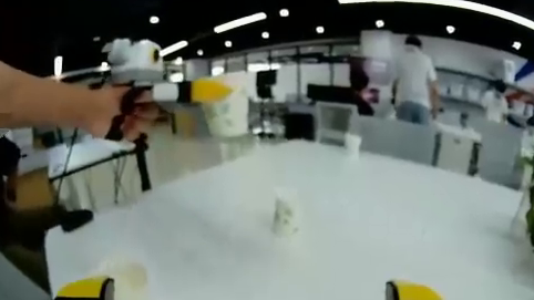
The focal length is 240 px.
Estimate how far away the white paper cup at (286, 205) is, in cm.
44.9
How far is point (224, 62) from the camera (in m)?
5.579
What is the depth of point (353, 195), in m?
0.588
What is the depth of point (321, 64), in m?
5.016
